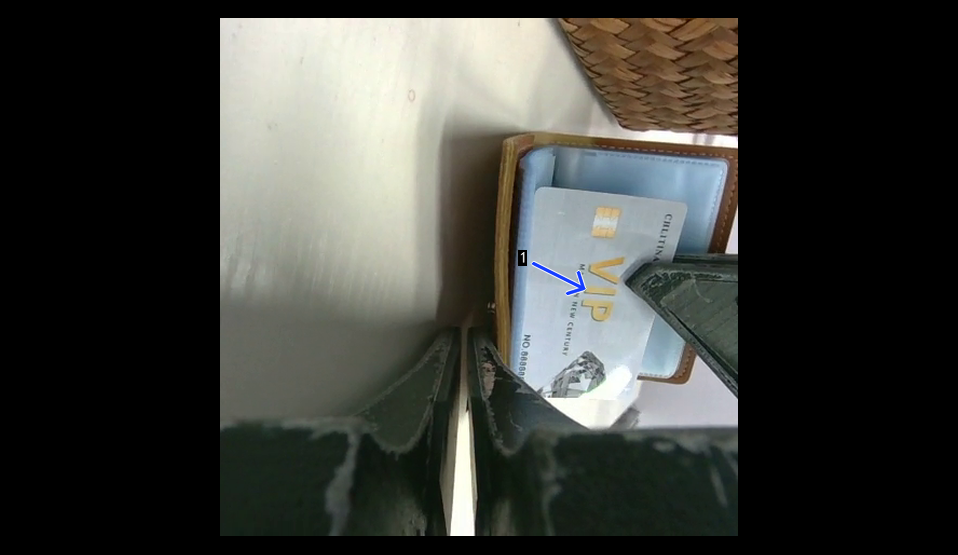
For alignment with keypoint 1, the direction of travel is right.
